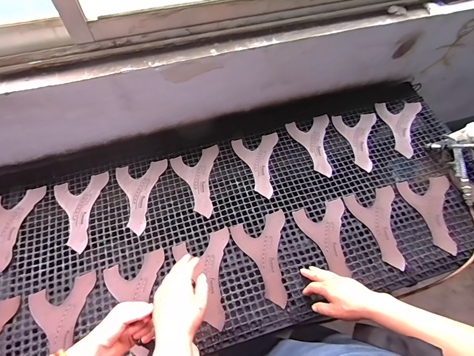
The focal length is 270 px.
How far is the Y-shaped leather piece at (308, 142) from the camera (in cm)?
84.4
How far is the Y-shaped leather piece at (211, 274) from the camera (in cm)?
66.3
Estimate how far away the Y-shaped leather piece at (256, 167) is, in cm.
80.6
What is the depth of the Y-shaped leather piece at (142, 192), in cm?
75.9
